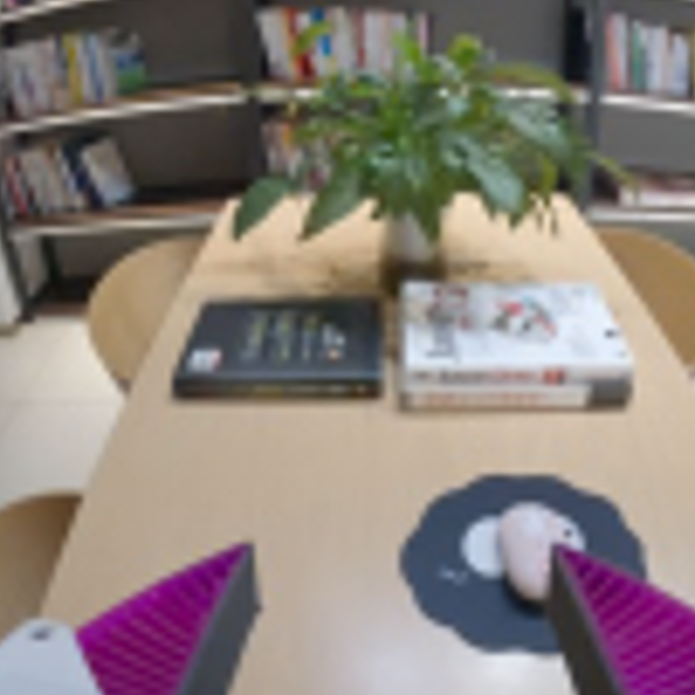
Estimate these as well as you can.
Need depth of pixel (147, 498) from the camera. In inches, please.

22.7

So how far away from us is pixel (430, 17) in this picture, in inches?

71.3

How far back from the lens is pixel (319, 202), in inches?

28.5

